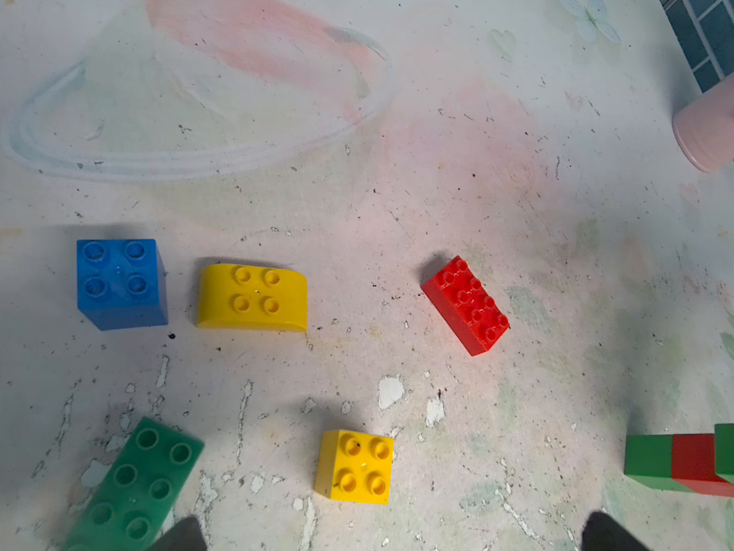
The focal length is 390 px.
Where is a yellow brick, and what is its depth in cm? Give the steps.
Position in the image: (251, 297)
Edge pixels: (251, 328), (253, 266)
Apparent size = √((253 − 251)² + (328 − 266)²) = 62 px
True size ≈ 3.4 cm
Depth = focal length × true size ÷ apparent size = 390 × 3.4 ÷ 62 = 21.4 cm
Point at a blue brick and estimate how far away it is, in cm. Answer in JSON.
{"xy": [121, 271], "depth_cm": 18.4}
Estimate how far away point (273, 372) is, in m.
0.234
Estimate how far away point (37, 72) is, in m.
0.233
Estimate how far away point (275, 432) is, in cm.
22.5
